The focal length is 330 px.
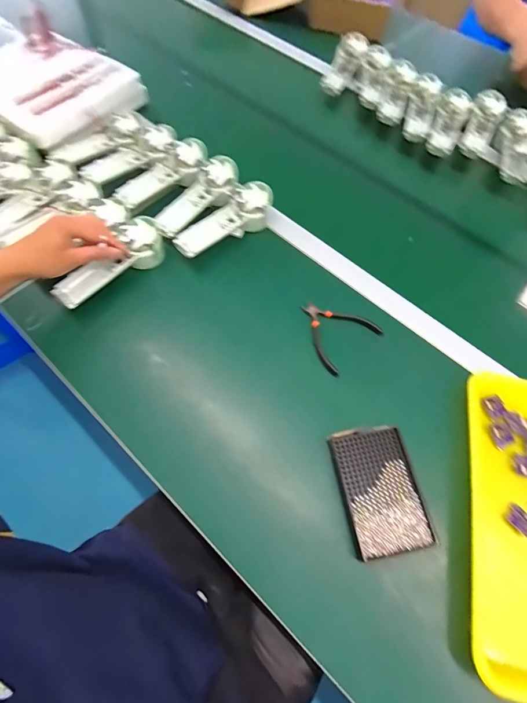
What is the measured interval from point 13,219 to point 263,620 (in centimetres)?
68.9

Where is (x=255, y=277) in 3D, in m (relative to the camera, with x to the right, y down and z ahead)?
(-0.013, -0.125, 0.559)

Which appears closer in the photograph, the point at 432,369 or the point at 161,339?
the point at 432,369

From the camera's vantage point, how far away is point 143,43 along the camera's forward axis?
115.5 cm

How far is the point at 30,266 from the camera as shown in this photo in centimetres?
41.4

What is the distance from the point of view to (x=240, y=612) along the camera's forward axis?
0.44m

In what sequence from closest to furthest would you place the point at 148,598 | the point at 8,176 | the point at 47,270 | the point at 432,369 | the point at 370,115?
the point at 148,598 < the point at 47,270 < the point at 432,369 < the point at 8,176 < the point at 370,115

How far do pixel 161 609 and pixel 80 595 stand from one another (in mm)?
99

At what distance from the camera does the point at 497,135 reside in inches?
25.42

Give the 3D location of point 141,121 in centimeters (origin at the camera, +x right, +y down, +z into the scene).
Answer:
(-21.9, -41.3, 59.8)

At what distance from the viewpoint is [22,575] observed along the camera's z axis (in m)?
0.31

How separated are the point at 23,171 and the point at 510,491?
0.86 m

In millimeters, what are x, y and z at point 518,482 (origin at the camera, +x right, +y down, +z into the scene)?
(310, 160, 405)

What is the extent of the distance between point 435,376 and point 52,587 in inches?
21.07

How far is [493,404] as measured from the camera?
442mm

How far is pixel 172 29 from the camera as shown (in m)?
1.05

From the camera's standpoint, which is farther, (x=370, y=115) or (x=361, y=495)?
(x=370, y=115)

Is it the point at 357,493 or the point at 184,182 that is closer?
the point at 357,493

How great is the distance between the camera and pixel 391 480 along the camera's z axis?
1.309 feet

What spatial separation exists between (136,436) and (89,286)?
268 mm

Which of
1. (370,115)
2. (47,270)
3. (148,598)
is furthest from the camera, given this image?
(370,115)

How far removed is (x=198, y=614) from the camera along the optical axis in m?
0.42

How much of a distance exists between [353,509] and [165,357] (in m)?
0.37
